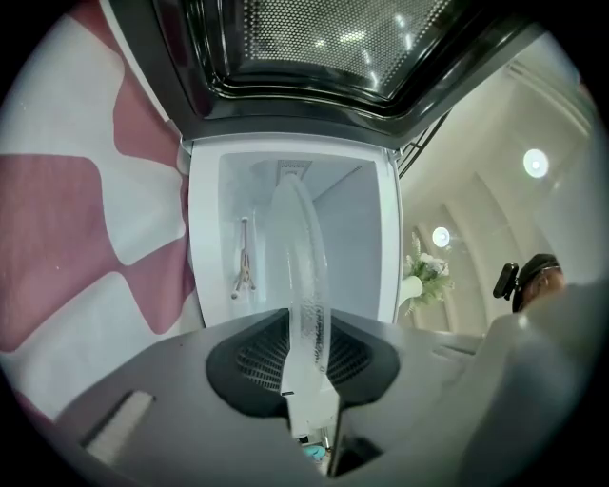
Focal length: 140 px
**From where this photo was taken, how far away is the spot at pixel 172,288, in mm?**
98 mm.

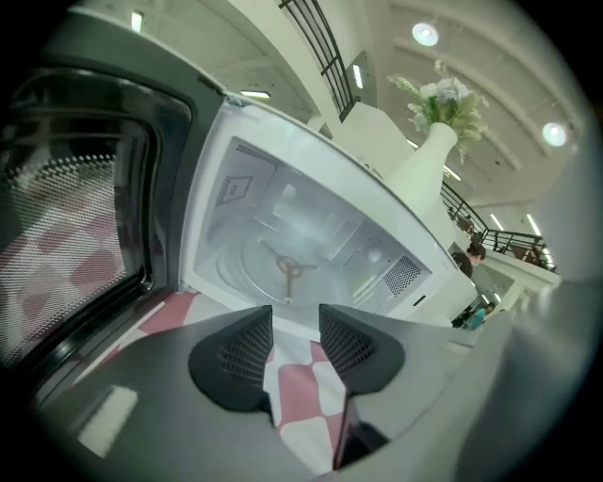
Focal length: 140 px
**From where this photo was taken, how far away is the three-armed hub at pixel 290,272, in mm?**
297 mm.

